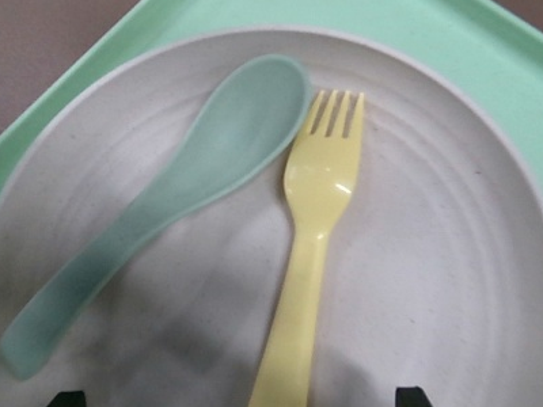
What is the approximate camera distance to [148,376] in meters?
0.186

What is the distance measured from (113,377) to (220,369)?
0.126 feet

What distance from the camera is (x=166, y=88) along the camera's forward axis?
0.201 meters

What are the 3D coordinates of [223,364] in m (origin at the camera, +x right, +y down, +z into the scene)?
(-0.017, 0.057, 0.185)

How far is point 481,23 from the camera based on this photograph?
0.691 feet

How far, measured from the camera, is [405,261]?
189 millimetres

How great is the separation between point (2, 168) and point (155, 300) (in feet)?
0.276

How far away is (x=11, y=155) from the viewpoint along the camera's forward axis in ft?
0.696

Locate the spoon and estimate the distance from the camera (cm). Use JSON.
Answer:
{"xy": [160, 205], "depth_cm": 19.4}

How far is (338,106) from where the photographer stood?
19.8 centimetres

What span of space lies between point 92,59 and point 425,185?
14.2 cm

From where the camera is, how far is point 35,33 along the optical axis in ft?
0.794

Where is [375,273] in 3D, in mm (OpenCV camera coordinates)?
(37, 25, 189)

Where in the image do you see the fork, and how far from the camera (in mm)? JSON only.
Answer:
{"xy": [303, 285], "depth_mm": 182}

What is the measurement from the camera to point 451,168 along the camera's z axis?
19.1 cm

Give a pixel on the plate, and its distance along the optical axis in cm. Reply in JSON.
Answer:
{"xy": [481, 297], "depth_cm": 18.1}
